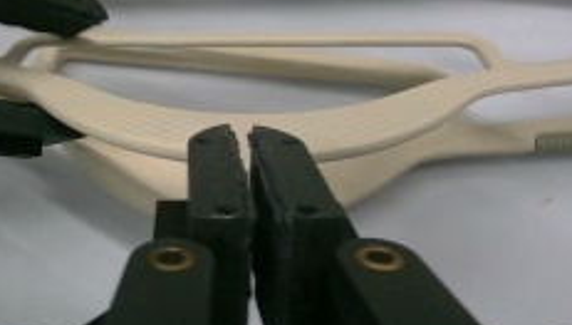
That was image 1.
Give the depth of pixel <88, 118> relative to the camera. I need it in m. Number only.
0.136

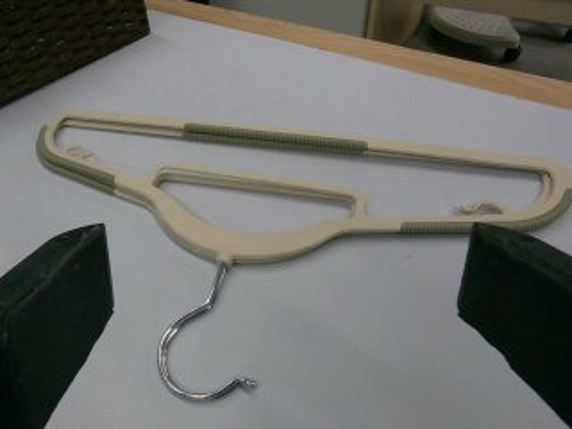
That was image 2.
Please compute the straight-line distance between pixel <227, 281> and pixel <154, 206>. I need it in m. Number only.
0.081

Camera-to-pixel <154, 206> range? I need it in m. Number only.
0.265

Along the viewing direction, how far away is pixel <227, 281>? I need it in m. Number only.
0.229

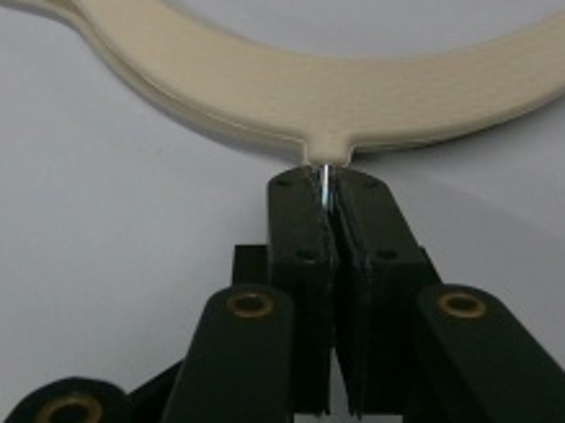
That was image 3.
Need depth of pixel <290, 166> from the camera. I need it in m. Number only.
0.106

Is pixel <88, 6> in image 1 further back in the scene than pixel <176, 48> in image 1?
no

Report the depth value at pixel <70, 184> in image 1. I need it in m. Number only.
0.183

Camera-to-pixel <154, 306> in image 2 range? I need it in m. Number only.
0.216

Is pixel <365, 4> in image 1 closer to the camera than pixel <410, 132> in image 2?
yes

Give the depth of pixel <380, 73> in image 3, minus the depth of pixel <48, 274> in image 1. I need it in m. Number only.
-0.068

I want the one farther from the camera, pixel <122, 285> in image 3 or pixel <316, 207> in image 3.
pixel <122, 285> in image 3

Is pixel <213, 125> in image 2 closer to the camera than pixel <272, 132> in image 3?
no

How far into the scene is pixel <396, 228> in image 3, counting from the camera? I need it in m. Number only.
0.078

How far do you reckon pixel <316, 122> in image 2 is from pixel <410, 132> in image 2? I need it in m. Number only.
0.077

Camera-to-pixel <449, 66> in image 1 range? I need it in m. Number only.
0.215

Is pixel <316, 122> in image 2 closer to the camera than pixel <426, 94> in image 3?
no

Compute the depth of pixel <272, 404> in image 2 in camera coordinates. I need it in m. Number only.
0.182

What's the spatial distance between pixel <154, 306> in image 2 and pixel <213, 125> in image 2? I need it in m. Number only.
0.166

